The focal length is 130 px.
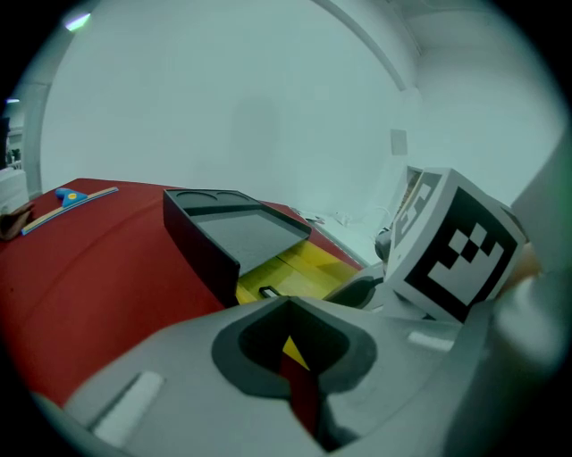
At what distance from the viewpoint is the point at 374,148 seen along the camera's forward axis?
2.750ft

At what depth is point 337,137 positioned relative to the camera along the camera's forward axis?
2.225 ft

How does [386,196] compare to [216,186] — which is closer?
[216,186]

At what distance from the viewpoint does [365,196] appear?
1036 millimetres

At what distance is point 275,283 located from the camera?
0.212 metres

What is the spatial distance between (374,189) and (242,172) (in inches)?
43.42

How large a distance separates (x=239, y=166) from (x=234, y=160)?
3.4 centimetres

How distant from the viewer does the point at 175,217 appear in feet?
0.605

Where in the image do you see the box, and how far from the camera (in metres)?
[299, 263], 0.283 metres

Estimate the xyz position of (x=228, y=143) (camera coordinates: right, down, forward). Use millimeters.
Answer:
(-246, -363, 486)

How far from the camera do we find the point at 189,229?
6.36 inches

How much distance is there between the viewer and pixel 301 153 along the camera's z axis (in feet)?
2.122

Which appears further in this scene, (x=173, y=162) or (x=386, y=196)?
(x=386, y=196)

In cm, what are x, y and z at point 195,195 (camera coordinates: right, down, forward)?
(-19.1, -6.9, 24.6)

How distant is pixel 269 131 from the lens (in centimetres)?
53.1

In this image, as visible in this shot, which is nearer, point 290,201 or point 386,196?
point 290,201

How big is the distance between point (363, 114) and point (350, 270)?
3.342ft

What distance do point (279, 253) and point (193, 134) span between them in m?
0.588
